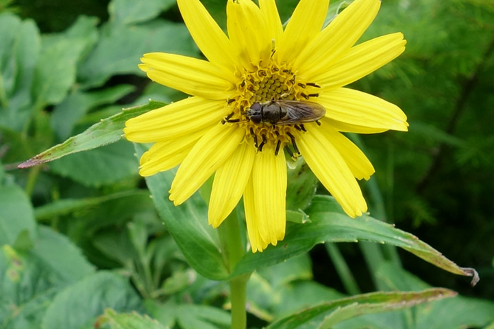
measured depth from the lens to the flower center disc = 172 mm
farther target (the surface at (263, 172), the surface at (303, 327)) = the surface at (303, 327)
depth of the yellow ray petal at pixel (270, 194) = 172 mm
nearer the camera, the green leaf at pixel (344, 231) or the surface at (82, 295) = the green leaf at pixel (344, 231)
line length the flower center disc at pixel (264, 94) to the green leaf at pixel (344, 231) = 29 mm
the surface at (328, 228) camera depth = 180 mm
